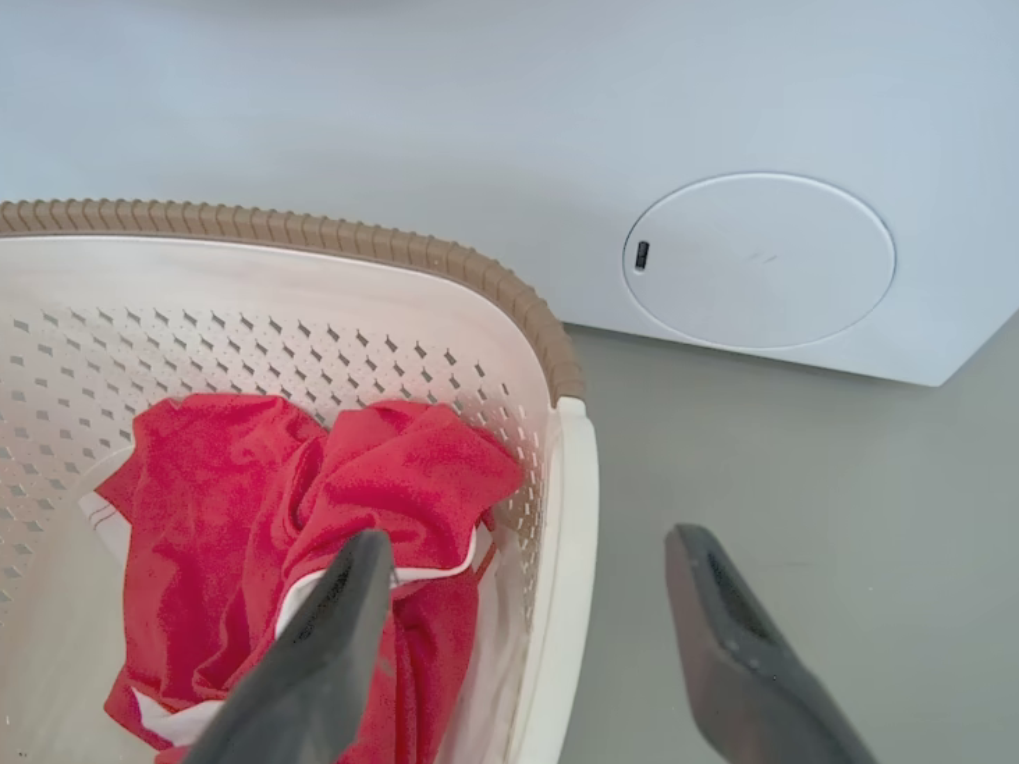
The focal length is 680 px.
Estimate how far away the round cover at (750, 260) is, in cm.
24.3
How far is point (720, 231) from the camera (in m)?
0.244
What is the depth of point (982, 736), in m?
0.301
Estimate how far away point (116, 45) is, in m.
0.232
